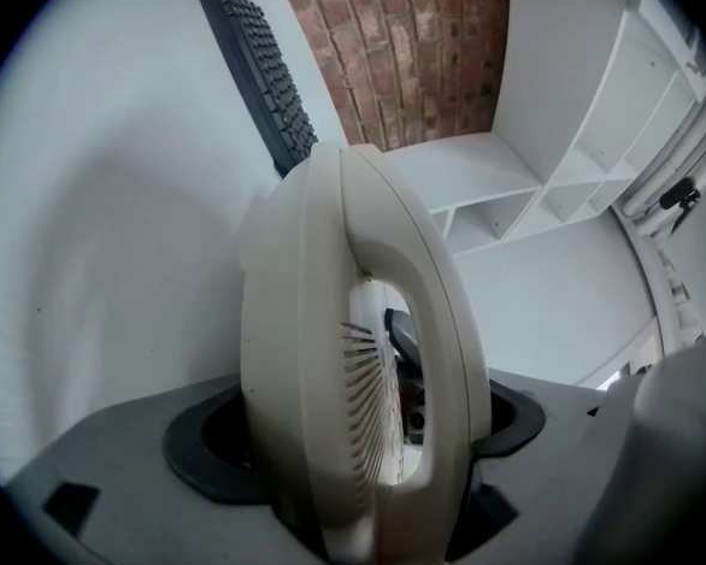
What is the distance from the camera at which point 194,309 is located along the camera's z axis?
0.090 m

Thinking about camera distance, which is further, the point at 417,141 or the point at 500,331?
the point at 500,331

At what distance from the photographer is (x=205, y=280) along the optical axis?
100mm

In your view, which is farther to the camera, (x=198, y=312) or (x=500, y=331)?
(x=500, y=331)

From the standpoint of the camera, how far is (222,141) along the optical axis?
112 millimetres

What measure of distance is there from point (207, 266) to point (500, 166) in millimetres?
563

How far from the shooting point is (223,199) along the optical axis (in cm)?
11.7

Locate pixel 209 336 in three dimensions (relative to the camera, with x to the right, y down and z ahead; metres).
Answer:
(-0.091, 0.034, 0.097)

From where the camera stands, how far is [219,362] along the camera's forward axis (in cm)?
9.9

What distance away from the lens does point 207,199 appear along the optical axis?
0.104m

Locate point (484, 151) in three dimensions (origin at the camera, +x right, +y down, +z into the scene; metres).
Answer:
(0.336, -0.340, 0.344)

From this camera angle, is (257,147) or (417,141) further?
(417,141)

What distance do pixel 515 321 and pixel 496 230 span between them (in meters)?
0.448

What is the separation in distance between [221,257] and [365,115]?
1.684ft

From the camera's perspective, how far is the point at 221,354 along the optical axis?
0.334ft

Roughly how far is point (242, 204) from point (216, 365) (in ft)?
0.407

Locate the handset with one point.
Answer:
[330, 334]

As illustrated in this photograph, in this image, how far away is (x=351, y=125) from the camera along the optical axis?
15.86 inches
